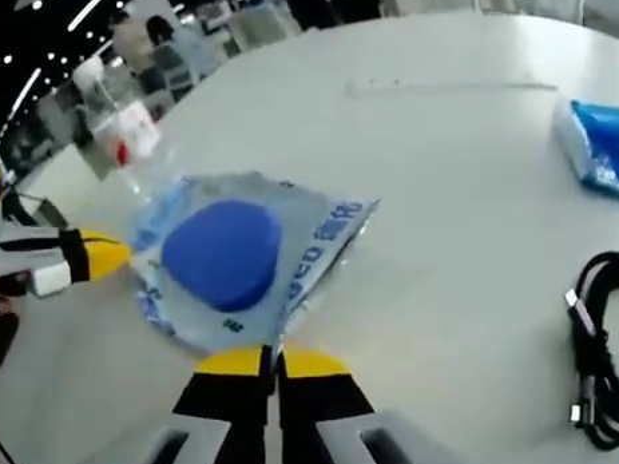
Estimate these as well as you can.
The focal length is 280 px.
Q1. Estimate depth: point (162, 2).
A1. ~335.4cm

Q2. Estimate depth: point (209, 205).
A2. ~22.2cm

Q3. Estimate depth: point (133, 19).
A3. ~201.8cm

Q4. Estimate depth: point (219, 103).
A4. ~47.0cm

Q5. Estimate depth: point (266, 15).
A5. ~157.9cm

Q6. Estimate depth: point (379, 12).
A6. ~181.4cm

